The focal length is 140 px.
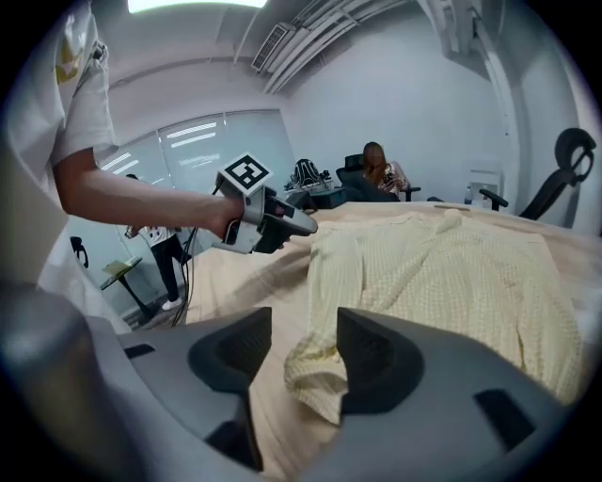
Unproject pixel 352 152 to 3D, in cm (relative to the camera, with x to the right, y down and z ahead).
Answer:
(73.2, -120.4, 176.7)

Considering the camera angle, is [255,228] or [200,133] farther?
[200,133]

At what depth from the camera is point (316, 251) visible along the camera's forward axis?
0.30 meters

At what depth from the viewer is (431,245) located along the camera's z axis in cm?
20.7

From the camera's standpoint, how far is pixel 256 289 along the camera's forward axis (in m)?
0.24

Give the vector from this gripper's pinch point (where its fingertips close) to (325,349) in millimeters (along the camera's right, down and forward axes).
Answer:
(32, 58, 12)

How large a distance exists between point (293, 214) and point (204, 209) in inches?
5.62

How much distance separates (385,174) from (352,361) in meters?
1.48

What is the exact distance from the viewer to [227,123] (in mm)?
1820

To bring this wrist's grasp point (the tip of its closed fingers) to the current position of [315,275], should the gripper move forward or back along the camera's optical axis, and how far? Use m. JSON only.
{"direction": "forward", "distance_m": 0.126}

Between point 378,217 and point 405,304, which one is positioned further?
point 378,217

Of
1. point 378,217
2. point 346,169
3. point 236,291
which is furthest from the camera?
point 346,169

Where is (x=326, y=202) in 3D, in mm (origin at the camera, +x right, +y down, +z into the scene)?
(116, -155, 608)

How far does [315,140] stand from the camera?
2.10 metres

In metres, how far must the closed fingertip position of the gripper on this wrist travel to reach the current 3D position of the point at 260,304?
0.12

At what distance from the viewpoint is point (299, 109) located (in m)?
2.03

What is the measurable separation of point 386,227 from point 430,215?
154 millimetres

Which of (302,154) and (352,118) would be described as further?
(302,154)

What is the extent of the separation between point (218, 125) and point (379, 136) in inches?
95.12

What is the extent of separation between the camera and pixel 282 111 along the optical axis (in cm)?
225.7

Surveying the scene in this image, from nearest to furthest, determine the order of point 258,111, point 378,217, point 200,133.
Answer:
point 378,217 < point 200,133 < point 258,111

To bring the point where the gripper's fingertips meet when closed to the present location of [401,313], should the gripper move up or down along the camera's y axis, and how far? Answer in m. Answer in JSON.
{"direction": "down", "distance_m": 0.033}

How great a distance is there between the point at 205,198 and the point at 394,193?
1.31 meters

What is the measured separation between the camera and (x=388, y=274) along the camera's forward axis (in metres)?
0.19

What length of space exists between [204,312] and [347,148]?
2291mm

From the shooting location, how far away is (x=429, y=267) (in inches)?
6.60

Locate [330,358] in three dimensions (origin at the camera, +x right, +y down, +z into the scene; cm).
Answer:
(2.9, 11.7, 11.2)
